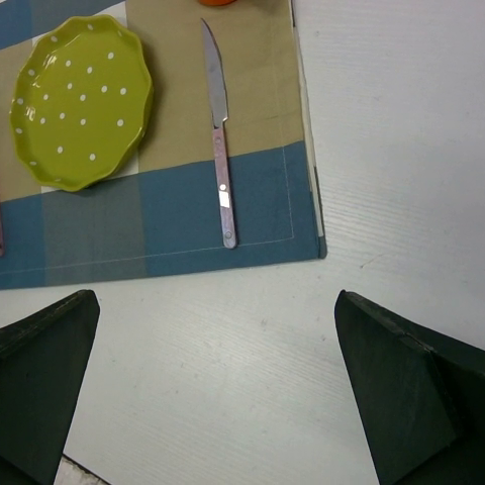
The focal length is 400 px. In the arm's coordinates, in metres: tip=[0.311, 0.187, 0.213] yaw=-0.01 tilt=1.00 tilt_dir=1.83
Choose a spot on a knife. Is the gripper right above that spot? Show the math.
Knife: pixel (211, 53)
Where the gripper would land: (310, 284)
Gap right in the picture ≈ -0.090 m
Gap up in the picture ≈ 0.227 m
Picture right, in the arm's axes = (cos(yaw), sin(yaw)) = (cos(-0.01), sin(-0.01)) = (1.000, -0.010)
Picture up, in the arm's axes = (-sin(yaw), cos(yaw)) = (0.010, 1.000)
Move = gap right · picture right + gap up · picture up = -0.090 · (1.000, -0.010) + 0.227 · (0.010, 1.000) = (-0.088, 0.228) m
New position = tip + move = (0.311, 0.187) + (-0.088, 0.228) = (0.223, 0.415) m
Distance to move = √((-0.088)² + 0.228²) = 0.244 m
Lined up (within 0.02 m)? 0.244 ≥ 0.02, so no
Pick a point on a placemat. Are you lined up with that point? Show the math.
Placemat: pixel (143, 222)
Where the gripper would land: (310, 284)
Gap right in the picture ≈ -0.167 m
Gap up in the picture ≈ 0.062 m
Picture right, in the arm's axes = (cos(yaw), sin(yaw)) = (cos(-0.01), sin(-0.01)) = (1.000, -0.010)
Picture up, in the arm's axes = (-sin(yaw), cos(yaw)) = (0.010, 1.000)
Move = gap right · picture right + gap up · picture up = -0.167 · (1.000, -0.010) + 0.062 · (0.010, 1.000) = (-0.166, 0.064) m
New position = tip + move = (0.311, 0.187) + (-0.166, 0.064) = (0.145, 0.251) m
Distance to move = √((-0.166)² + 0.064²) = 0.178 m
Lined up (within 0.02 m)? 0.178 ≥ 0.02, so no
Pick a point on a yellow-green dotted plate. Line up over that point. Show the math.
Yellow-green dotted plate: pixel (83, 88)
Where the gripper would land: (310, 284)
Gap right in the picture ≈ -0.244 m
Gap up in the picture ≈ 0.218 m
Picture right, in the arm's axes = (cos(yaw), sin(yaw)) = (cos(-0.01), sin(-0.01)) = (1.000, -0.010)
Picture up, in the arm's axes = (-sin(yaw), cos(yaw)) = (0.010, 1.000)
Move = gap right · picture right + gap up · picture up = -0.244 · (1.000, -0.010) + 0.218 · (0.010, 1.000) = (-0.242, 0.220) m
New position = tip + move = (0.311, 0.187) + (-0.242, 0.220) = (0.069, 0.407) m
Distance to move = √((-0.242)² + 0.220²) = 0.327 m
Lined up before the move (within 0.02 m)? 0.327 ≥ 0.02, so no
